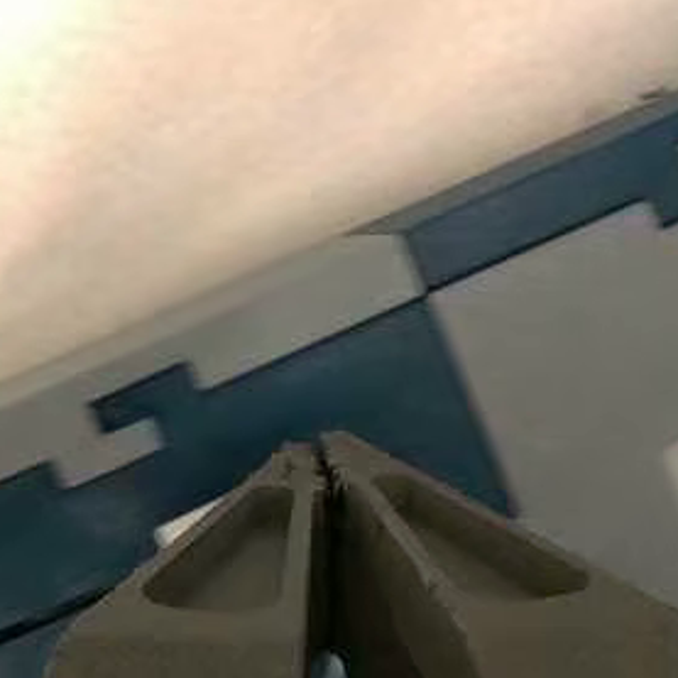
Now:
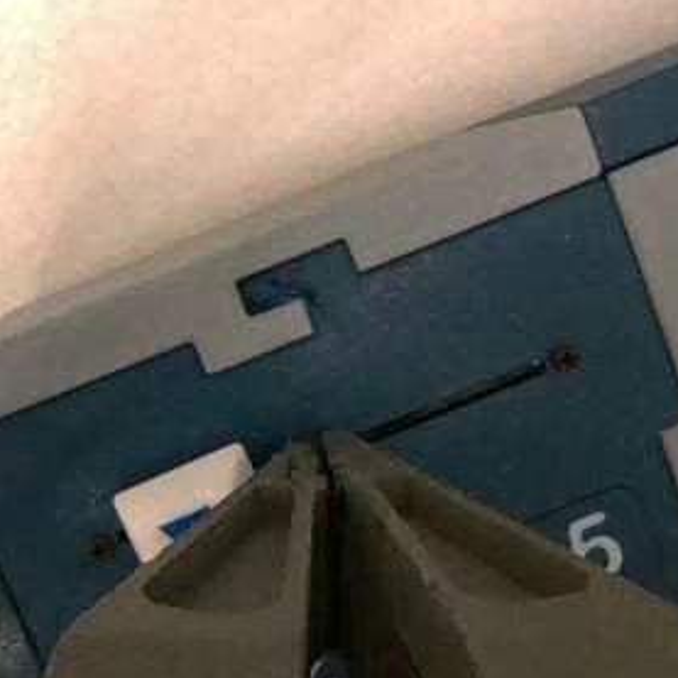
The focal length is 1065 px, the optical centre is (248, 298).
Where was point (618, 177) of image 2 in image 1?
[439, 297]
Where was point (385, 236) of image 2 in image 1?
[227, 357]
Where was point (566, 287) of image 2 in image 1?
[396, 399]
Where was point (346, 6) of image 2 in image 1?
[238, 119]
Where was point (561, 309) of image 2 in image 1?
[393, 420]
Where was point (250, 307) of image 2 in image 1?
[105, 426]
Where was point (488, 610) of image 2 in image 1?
on the gripper
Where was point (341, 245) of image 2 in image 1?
[186, 367]
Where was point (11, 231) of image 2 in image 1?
out of view
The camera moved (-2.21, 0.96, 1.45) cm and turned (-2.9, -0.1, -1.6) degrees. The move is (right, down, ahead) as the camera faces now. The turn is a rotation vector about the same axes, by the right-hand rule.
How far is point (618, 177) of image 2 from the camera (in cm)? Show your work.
Same point in image 1: (439, 297)
Lens distortion: small
Corrected for the turn = (439, 297) rotated by (2.9, 0.1, 1.6) degrees = (442, 248)
Shift in x = 442 − 618 = -176 px
Pixels from centre = 442 − 248 = 194 px
Depth = (focal length × move right − pixels from centre × move ahead) / shift = (1065 × (-2.21) − 194 × 1.45) / (-176) = (-2353.65 − 281.3) / (-176) = -2634.95 / (-176) = 15.0 cm
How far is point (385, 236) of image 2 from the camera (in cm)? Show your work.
Same point in image 1: (227, 357)
Lens distortion: small
Corrected for the turn = (227, 357) rotated by (2.9, 0.1, 1.6) degrees = (228, 302)
Shift in x = 228 − 385 = -157 px
Pixels from centre = 228 − 248 = -20 px
Depth = (focal length × move right − pixels from centre × move ahead) / shift = (1065 × (-2.21) − (-20) × 1.45) / (-157) = (-2353.65 − (-29)) / (-157) = -2324.65 / (-157) = 14.8 cm
